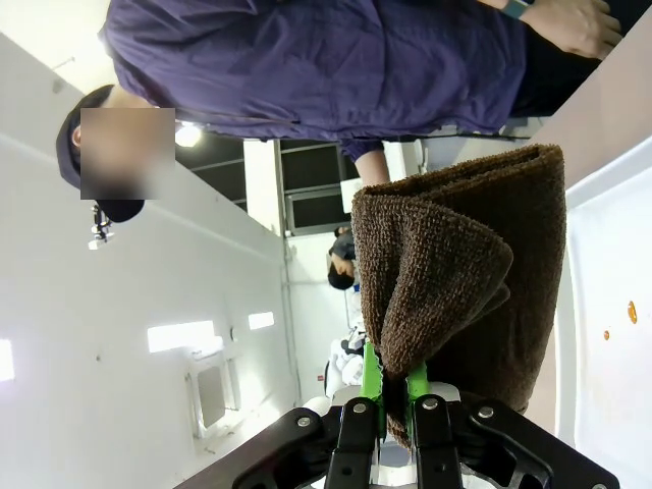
(1) Could you tell me how far apart pixel x=61, y=50 and the cloth at pixel x=457, y=274 really are? Answer in a sentence.
Solution: Between pixel x=61, y=50 and the cloth at pixel x=457, y=274, the distance is 2.96 m.
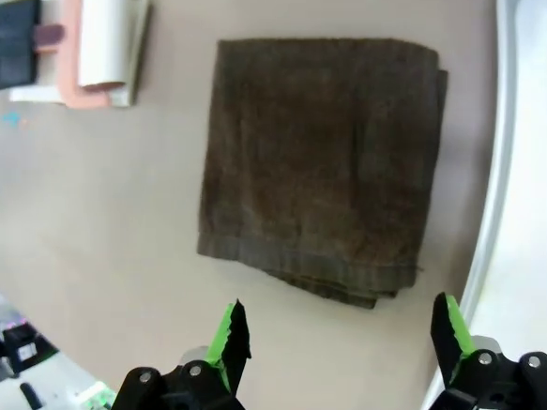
(2) Could you tell me how far apart the cloth at pixel x=324, y=161 and pixel x=394, y=405 really are? Answer in a sentence.
Solution: Between the cloth at pixel x=324, y=161 and pixel x=394, y=405, the distance is 0.19 m.
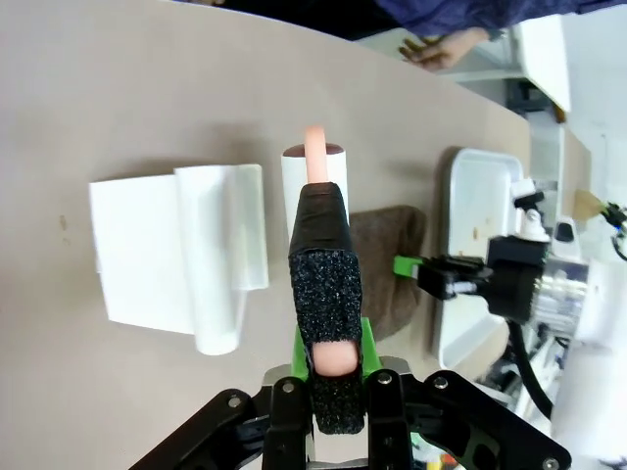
(3) Could you tell me how far apart pixel x=280, y=267 and pixel x=300, y=257 really are? Answer in a sentence.
Solution: Between pixel x=280, y=267 and pixel x=300, y=257, the distance is 0.23 m.
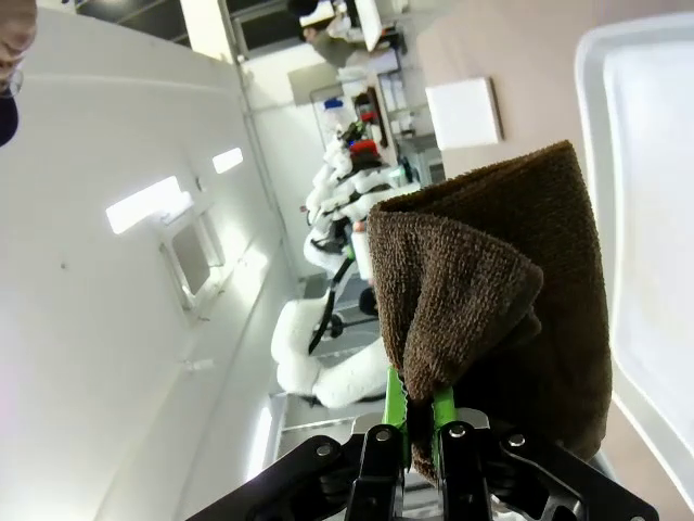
(4) Could you tell me how far apart the cloth at pixel x=488, y=294 and pixel x=257, y=331 really are? Answer in a sentence.
Solution: Between the cloth at pixel x=488, y=294 and pixel x=257, y=331, the distance is 4.20 m.
